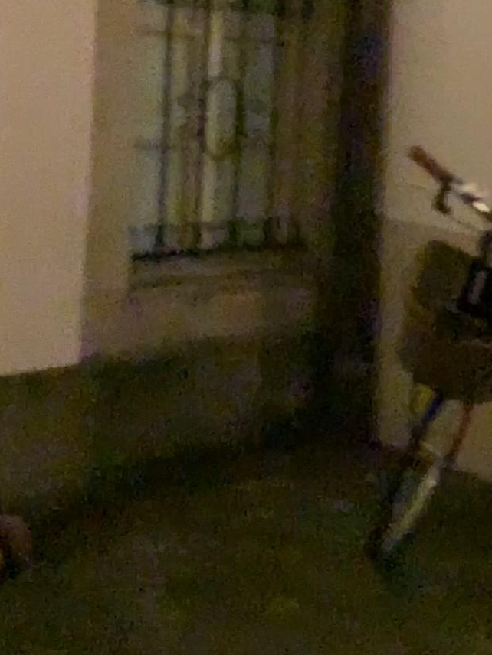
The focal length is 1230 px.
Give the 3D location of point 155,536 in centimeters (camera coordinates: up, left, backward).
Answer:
(-59, 25, -357)

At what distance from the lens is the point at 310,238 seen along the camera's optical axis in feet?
13.8

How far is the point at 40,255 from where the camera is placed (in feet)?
11.6

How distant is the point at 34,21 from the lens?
3357mm

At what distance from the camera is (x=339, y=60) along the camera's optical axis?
4.09 metres

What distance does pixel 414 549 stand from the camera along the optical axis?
336 centimetres

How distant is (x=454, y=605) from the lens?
10.0ft

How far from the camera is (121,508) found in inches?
149

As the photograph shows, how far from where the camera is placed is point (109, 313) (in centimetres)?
375

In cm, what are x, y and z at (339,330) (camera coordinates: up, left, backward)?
(-1, -32, -420)

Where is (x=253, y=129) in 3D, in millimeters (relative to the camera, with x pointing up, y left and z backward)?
(680, -24, -4197)

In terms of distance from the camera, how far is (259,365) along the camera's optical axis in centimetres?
413
